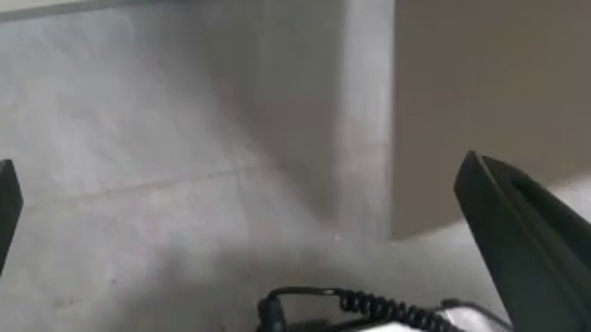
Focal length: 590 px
Q: What depth does the camera see the floor tiles at (162,106) at? Use cm. A rough figure will do. Say it as you would aloud.
A: eighty-one centimetres
Q: Camera distance of pixel (207,37)? Use cm. A rough figure will do. Say it as you would aloud.
A: eighty-four centimetres
Q: Which is the more distant of pixel (483,316) and pixel (234,31)?
A: pixel (234,31)
Q: depth of pixel (472,258) relative to pixel (26,44), how much more
Use cm. A rough figure will do. Say it as you would aloud.
A: thirteen centimetres
